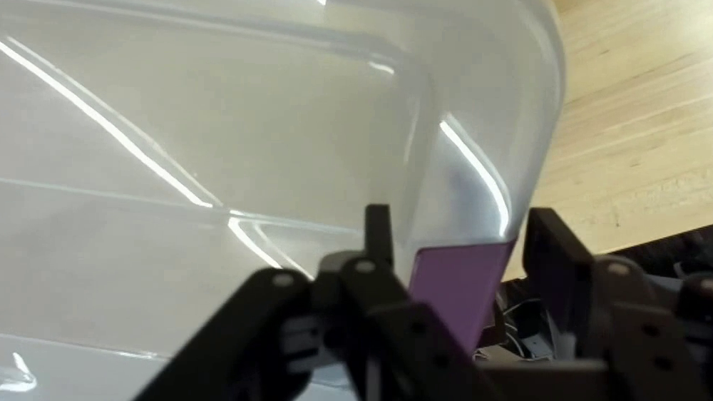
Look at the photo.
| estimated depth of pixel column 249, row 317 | 10.5 centimeters |
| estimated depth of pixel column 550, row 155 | 32.6 centimeters |
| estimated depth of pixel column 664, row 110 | 30.2 centimeters |
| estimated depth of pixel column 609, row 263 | 12.8 centimeters |
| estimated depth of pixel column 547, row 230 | 15.5 centimeters |
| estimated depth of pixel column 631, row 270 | 12.4 centimeters |
